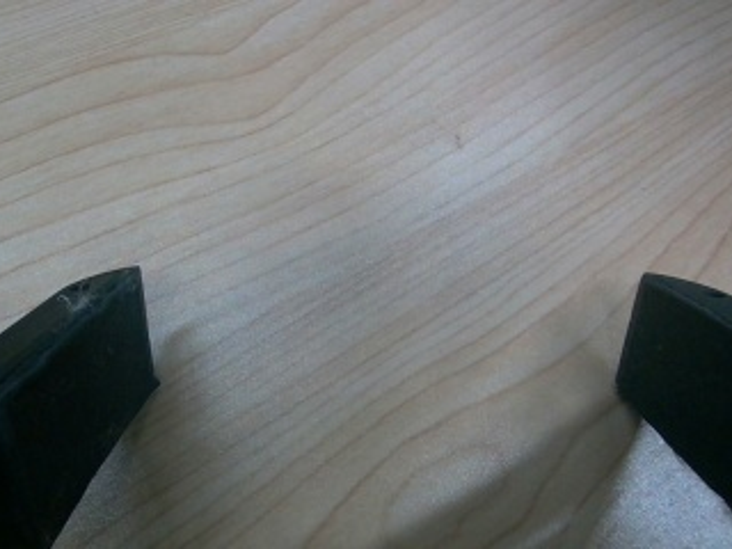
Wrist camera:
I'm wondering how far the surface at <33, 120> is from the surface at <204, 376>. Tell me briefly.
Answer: Straight line: 8.2 centimeters.
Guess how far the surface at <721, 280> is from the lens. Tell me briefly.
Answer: Depth: 11.0 centimeters.
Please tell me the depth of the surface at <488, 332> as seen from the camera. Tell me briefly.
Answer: Roughly 10.2 centimeters from the viewpoint.
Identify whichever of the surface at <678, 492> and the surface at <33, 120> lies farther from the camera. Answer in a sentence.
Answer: The surface at <33, 120> lies farther out.
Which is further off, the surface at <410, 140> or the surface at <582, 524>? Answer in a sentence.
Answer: The surface at <410, 140> is more distant.
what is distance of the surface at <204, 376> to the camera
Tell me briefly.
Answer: Roughly 9.5 centimeters.
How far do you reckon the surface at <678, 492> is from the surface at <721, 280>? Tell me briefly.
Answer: About 4.7 centimeters apart.
